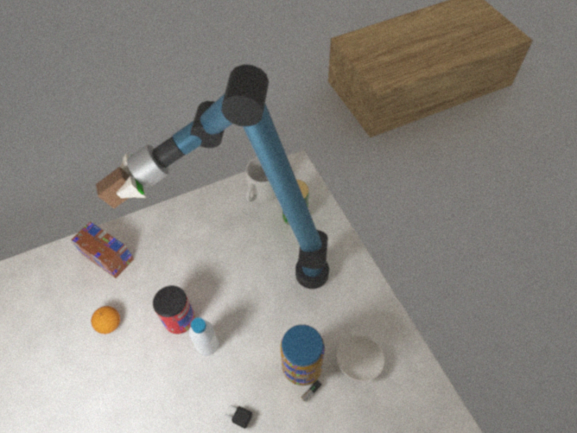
What's the spatial distance between the bowl at column 360, row 358 and the box at column 103, row 249?
Answer:
64.5cm.
Find the depth of the bowl at column 360, row 358.
Answer:
105.9cm.
Estimate the real-world distance between the bottle at column 203, row 336 and point column 194, row 154.
Answer:
144.1cm.
From the viewpoint of this shot, is the box at column 103, row 249 under 200cm away?
Answer:
Yes.
